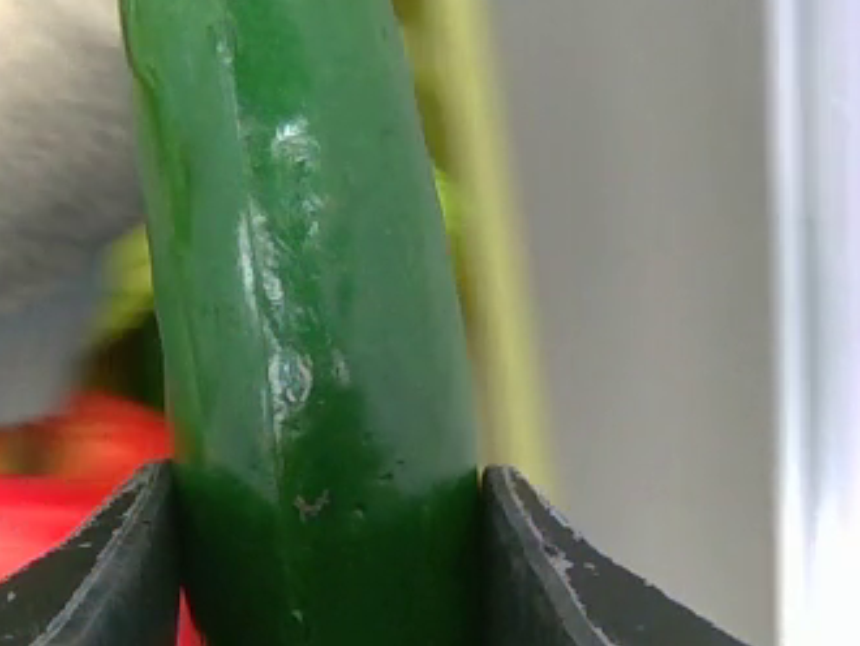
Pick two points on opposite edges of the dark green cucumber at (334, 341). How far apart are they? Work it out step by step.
Real size ≈ 3.8 cm
Edges: (165, 361), (463, 327)
Size in the image = √((463 − 165)² + (361 − 327)²) = 300 px
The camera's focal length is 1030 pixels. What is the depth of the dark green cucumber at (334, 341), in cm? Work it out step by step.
Distance = focal length × real size / size in the image = 1030 × 3.8 / 300 = 13.0 cm
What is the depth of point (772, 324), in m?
0.397
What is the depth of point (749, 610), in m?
0.389
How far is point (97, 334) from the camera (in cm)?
18.9
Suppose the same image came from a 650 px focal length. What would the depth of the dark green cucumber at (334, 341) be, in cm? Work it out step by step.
Distance = focal length × real size / size in the image = 650 × 3.8 / 300 = 8.2 cm
